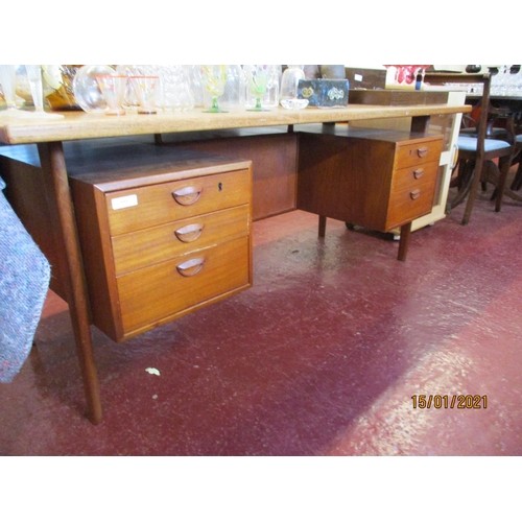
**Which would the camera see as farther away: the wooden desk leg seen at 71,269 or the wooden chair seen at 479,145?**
the wooden chair

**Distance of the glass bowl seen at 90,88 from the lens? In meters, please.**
1.67 m

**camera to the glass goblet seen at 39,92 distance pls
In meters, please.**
1.62 m

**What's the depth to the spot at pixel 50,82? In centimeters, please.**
172 cm

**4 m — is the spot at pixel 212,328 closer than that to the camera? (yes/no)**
yes

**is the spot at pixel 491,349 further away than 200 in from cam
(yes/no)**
no

